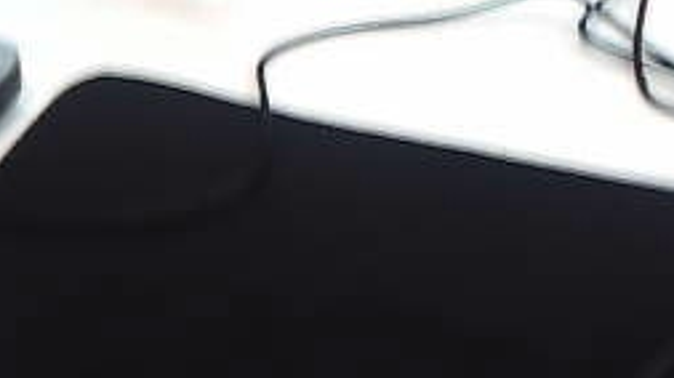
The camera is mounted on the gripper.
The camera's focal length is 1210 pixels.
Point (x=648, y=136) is 0.0 cm above the table.
